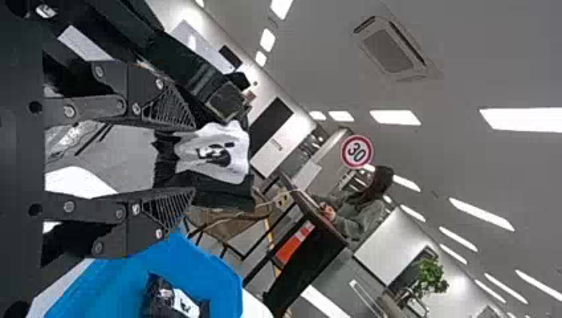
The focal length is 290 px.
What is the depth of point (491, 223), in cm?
458.0
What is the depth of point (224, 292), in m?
0.556
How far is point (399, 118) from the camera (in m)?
4.183
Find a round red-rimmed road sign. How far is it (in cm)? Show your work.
Position in the image: (358, 149)
Edges: (357, 135), (357, 168)
Span in pixels = 168 − 135 = 33 px
True span ≈ 46.7 cm
Depth = focal length × true span / span in pixels = 290 × 46.7 / 33 = 410.4 cm
